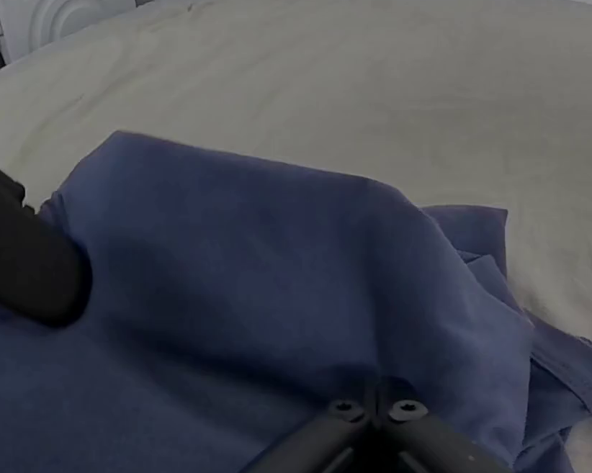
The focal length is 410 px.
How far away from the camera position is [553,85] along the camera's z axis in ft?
0.92

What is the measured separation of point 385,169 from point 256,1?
31.06 inches

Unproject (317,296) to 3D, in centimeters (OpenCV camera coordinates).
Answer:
(0.6, 1.9, 12.5)

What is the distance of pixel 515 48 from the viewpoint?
0.36 m

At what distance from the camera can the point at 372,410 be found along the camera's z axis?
90 millimetres

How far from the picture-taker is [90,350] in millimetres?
145

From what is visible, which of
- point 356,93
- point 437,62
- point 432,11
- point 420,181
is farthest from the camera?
point 432,11

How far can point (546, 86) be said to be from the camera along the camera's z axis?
279mm

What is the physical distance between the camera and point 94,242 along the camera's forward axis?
6.13 inches

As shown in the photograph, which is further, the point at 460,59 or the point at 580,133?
the point at 460,59

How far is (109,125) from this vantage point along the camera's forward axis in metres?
0.34

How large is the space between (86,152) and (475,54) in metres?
0.37

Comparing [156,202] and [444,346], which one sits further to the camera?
[156,202]

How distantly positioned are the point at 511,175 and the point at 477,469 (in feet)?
0.60

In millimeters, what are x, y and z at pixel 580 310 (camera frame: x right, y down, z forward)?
(109, 32, 132)

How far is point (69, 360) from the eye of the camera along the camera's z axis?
0.472ft

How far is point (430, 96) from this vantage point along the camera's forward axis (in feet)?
0.94

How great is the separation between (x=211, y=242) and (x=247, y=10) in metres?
0.74

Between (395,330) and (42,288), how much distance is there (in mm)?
133

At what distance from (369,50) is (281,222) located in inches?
13.01

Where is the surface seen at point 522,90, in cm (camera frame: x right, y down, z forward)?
(18.0, -11.8, 27.9)

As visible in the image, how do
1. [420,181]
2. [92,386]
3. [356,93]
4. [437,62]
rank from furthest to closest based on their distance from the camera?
[437,62] → [356,93] → [420,181] → [92,386]

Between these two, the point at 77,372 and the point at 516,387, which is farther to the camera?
the point at 77,372
